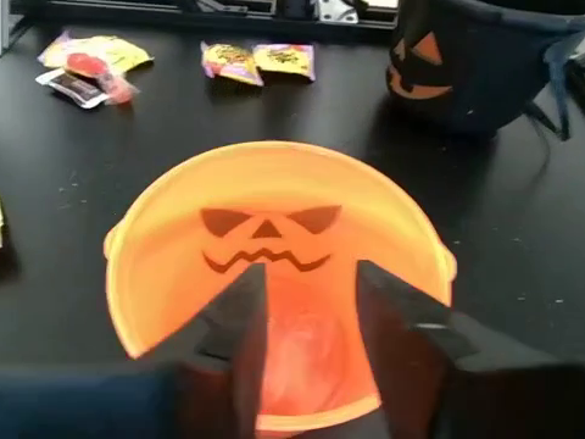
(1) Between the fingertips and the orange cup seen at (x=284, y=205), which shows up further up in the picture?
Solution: The orange cup seen at (x=284, y=205).
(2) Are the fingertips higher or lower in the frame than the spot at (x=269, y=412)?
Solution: Higher.
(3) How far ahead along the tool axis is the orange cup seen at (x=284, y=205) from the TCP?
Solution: 138 mm.
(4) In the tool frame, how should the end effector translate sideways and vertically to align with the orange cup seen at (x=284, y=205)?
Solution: 2 mm to the left, 24 mm down.
